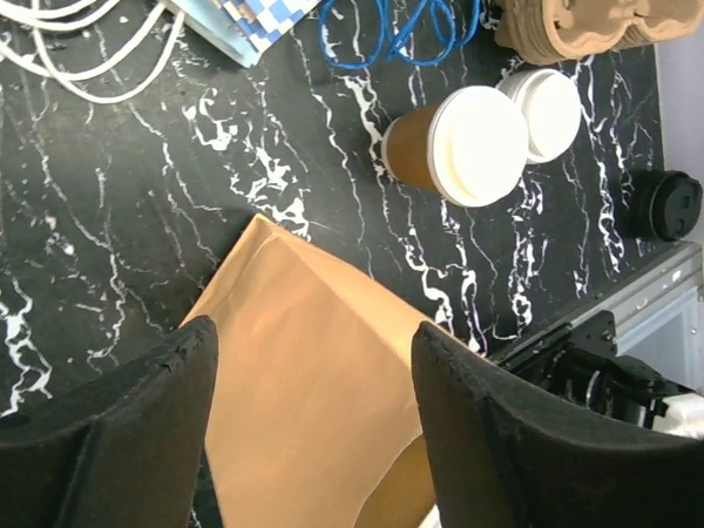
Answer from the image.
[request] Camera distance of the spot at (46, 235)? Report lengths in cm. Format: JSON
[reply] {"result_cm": 33.5}
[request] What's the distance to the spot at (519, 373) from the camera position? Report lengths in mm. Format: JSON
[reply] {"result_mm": 590}
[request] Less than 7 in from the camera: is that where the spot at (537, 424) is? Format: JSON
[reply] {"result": true}
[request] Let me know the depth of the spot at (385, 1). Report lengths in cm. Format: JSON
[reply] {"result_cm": 40.5}
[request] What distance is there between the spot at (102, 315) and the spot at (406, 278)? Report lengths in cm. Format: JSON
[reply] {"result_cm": 27.1}
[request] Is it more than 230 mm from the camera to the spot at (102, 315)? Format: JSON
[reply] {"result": true}
